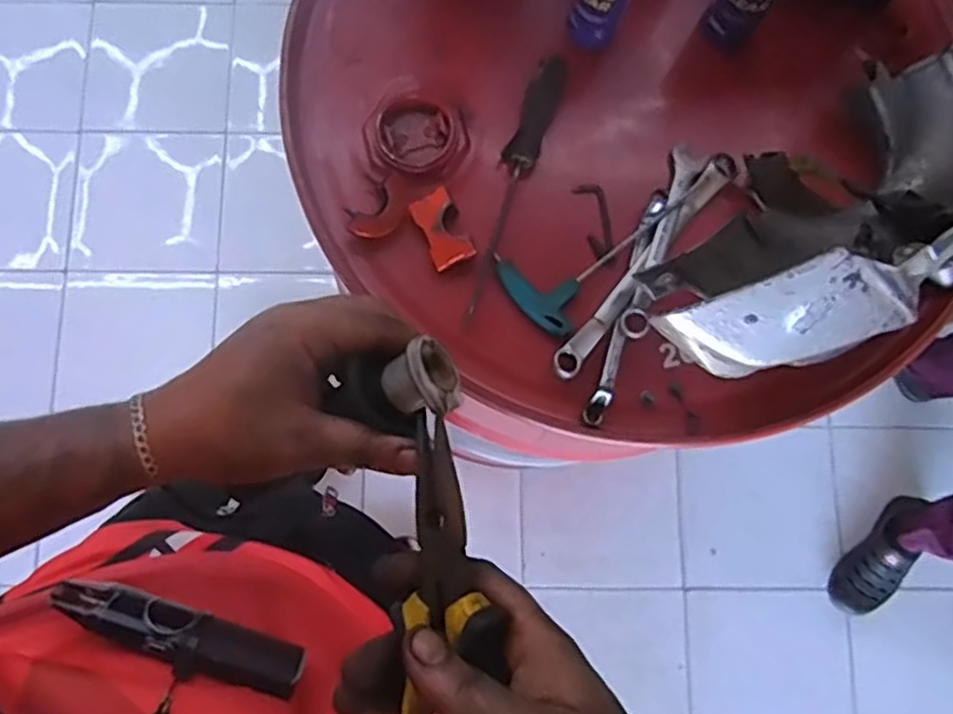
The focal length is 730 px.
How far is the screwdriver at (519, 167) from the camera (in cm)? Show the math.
Edge pixels: (566, 61), (465, 312)
Real span across the view ≈ 21.0 cm
Span in pixels = √((566 − 465)² + (312 − 61)²) = 271 px
Depth = focal length × real span / span in pixels = 730 × 21.0 / 271 = 56.6 cm
